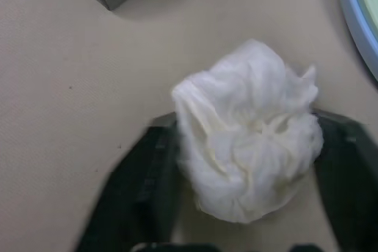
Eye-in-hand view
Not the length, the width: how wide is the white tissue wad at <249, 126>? 4.1 cm.
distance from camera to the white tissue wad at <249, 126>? 8.3 cm.
